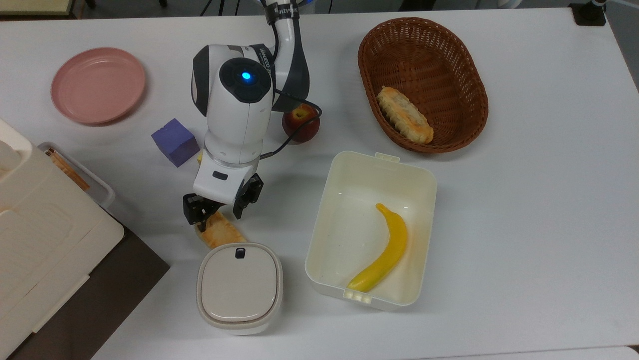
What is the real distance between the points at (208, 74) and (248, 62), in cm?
7.0
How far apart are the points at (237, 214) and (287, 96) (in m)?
0.275
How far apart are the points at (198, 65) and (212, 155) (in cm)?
13.0
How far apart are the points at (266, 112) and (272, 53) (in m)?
0.126
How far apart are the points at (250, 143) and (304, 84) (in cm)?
13.9
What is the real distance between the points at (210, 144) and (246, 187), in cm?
12.0
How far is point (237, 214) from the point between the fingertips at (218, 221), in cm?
3.8
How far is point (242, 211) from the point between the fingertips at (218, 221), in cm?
4.7
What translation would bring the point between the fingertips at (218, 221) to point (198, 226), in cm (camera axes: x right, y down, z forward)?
-2.7, 0.5, -4.2
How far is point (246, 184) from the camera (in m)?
0.732
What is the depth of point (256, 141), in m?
0.634
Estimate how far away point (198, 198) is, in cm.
74.5
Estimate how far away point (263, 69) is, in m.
0.600
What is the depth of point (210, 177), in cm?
65.0
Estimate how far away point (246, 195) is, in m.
0.837
